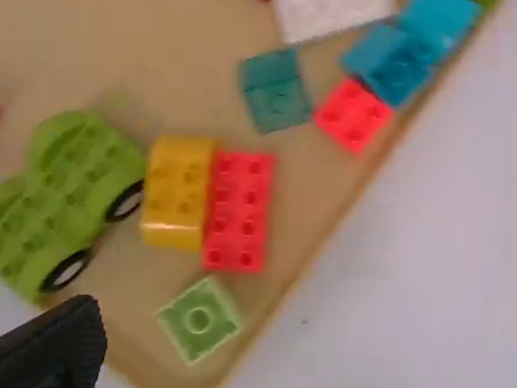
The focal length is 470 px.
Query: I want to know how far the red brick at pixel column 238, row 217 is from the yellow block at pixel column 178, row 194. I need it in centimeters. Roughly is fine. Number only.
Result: 3
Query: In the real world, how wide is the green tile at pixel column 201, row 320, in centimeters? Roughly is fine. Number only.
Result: 4
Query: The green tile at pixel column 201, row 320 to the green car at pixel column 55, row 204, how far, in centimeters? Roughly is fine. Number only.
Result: 10
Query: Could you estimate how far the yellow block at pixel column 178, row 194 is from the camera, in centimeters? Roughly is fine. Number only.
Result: 25
